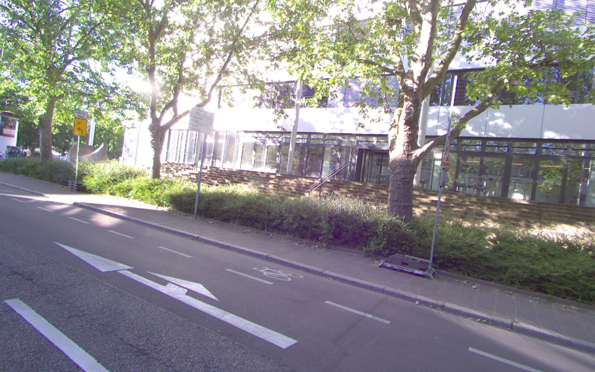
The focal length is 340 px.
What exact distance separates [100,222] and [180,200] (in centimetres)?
331

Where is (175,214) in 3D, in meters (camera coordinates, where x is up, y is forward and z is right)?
(-0.97, 11.76, -4.23)

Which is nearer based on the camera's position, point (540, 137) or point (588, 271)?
point (588, 271)

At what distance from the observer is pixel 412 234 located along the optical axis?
26.2 ft

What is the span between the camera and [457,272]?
24.1ft

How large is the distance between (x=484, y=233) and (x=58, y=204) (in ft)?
43.2

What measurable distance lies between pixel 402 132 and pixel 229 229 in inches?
218

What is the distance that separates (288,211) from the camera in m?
9.93

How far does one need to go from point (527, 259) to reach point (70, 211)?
1241 cm

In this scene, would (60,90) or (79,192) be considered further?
(60,90)

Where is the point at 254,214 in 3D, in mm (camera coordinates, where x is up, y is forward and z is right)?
(-836, 10263, -1293)

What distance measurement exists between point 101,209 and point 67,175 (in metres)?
6.82

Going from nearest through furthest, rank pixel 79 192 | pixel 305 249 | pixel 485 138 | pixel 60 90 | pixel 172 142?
1. pixel 305 249
2. pixel 79 192
3. pixel 485 138
4. pixel 60 90
5. pixel 172 142

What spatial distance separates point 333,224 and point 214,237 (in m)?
3.14

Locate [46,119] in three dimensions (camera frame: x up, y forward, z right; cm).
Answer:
(356, 1895, -1405)

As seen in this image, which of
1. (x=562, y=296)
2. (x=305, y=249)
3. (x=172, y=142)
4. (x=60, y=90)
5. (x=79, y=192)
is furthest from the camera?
(x=172, y=142)

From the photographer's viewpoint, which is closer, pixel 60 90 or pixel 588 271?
pixel 588 271

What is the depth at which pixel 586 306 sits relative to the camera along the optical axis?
613cm

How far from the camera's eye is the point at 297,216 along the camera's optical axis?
31.3 ft

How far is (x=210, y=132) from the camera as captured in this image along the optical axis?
37.3ft

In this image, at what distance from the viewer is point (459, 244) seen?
7.65m

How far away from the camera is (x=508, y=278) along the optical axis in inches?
270

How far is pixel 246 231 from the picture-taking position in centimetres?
1013
